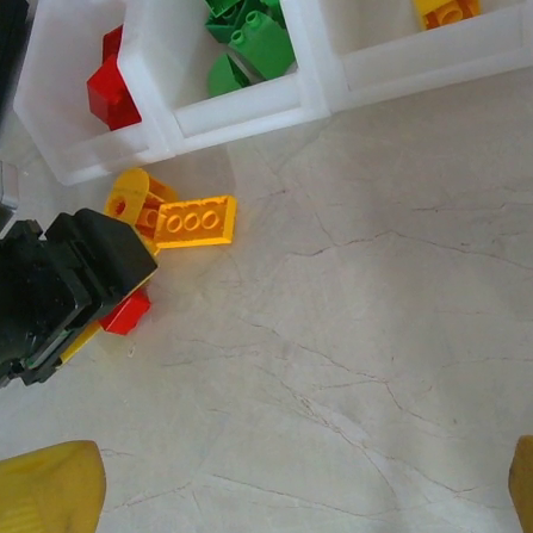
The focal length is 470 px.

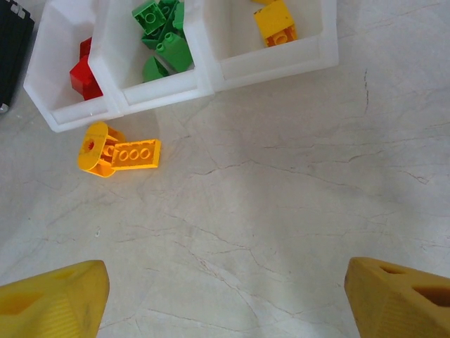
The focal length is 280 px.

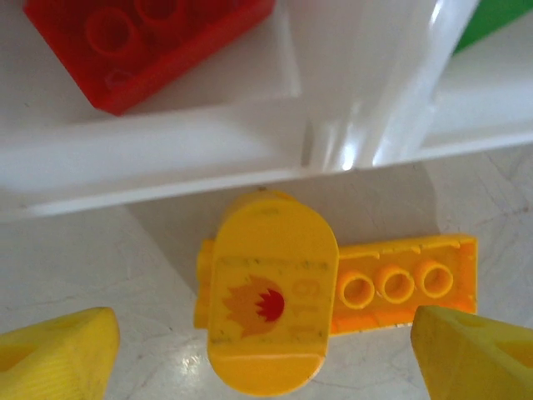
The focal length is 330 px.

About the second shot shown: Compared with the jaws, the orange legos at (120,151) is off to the left.
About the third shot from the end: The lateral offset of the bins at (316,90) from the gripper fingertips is 8 mm to the right.
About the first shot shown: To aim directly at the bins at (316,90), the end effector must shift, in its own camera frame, up.
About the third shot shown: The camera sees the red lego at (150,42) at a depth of 92 mm.
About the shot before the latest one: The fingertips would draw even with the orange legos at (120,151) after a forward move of 248 mm.
